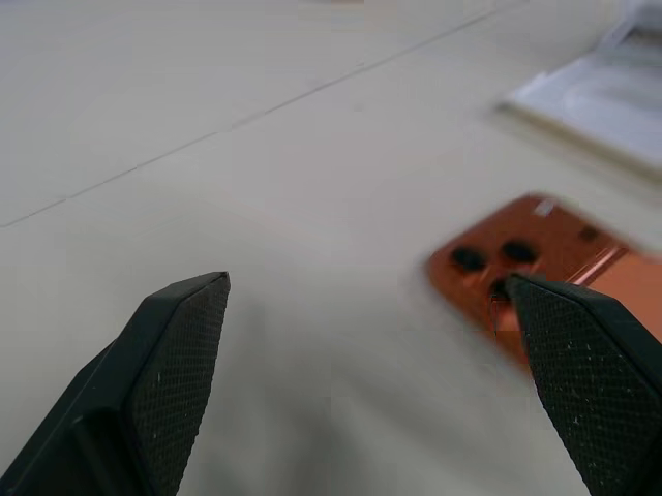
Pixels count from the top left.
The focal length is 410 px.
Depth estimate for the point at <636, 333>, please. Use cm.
The depth is 6.6 cm.
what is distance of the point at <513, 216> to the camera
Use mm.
I'd say 169 mm.
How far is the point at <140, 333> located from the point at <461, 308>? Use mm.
115 mm or so.
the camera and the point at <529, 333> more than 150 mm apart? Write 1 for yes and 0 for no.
0
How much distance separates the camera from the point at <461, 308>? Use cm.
14.9 cm, roughly.
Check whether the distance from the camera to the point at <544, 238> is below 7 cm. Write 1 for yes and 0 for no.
0
